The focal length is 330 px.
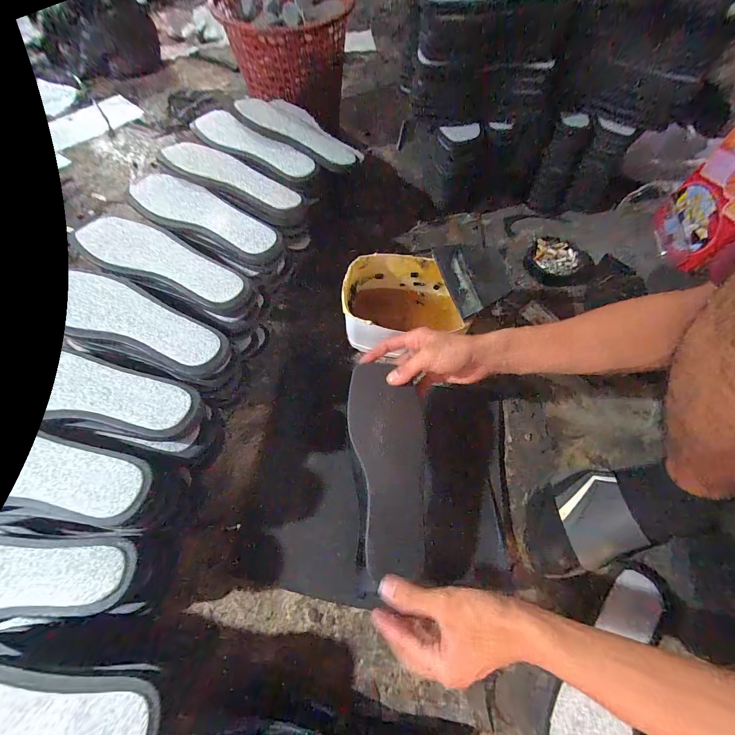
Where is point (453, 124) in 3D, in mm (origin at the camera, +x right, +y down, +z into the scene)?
(135, -379, 513)

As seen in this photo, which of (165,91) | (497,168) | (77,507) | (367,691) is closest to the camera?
(77,507)

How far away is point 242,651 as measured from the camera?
15.37 inches

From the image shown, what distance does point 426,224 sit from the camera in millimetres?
677

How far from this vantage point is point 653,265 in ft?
2.056

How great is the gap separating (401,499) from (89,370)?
422 millimetres

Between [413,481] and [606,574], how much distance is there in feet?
0.853

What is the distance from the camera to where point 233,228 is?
465 millimetres

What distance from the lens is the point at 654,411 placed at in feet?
1.684

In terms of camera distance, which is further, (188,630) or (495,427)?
(495,427)

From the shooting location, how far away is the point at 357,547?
433mm

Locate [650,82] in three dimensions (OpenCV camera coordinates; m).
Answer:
(0.502, -0.505, 0.582)

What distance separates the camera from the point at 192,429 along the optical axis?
0.385 meters

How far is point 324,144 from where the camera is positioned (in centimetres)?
54.6

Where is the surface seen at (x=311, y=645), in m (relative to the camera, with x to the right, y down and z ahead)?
(-0.068, 0.336, 0.396)

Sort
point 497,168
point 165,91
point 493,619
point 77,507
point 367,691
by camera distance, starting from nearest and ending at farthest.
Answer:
point 493,619 < point 77,507 < point 367,691 < point 497,168 < point 165,91

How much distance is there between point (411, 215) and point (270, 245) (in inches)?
13.18

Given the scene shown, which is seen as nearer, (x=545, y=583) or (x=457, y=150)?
(x=545, y=583)

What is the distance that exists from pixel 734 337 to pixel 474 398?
1.222ft

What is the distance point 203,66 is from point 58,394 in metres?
1.208

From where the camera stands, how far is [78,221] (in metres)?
0.697

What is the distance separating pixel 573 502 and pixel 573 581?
9.7 cm

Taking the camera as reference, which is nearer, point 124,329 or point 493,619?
point 493,619
